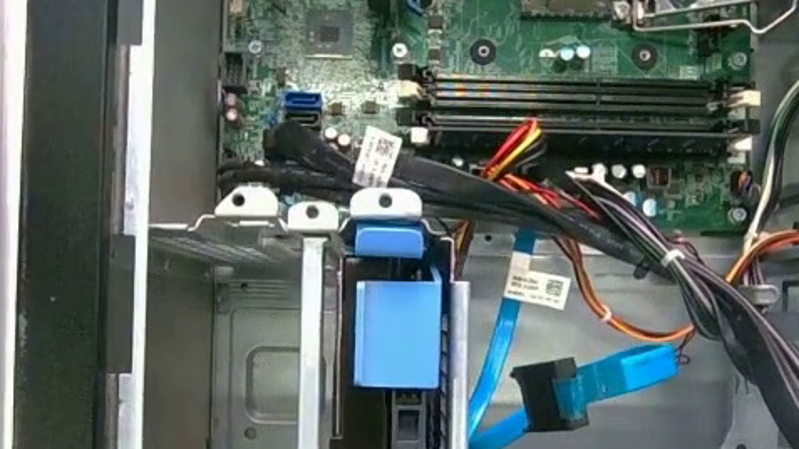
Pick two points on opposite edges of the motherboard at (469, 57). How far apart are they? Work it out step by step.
True size ~ 24.2 cm
Edges: (223, 57), (751, 57)
Apparent size = 751 - 223 = 528 px
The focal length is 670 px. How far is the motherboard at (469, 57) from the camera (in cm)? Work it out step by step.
Distance = focal length * true size / apparent size = 670 * 24.2 / 528 = 30.7 cm
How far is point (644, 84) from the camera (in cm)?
29.9
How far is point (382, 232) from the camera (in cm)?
15.9
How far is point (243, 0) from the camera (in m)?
0.306
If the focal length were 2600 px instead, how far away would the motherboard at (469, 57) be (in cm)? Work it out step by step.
Distance = focal length * true size / apparent size = 2600 * 24.2 / 528 = 119.2 cm
